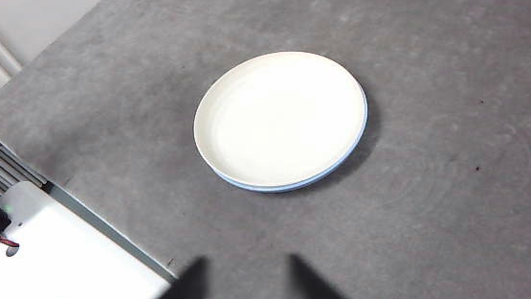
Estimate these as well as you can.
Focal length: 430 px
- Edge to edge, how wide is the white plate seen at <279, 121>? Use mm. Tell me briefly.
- Just about 199 mm.
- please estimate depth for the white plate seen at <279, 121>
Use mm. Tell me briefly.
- Close to 525 mm.
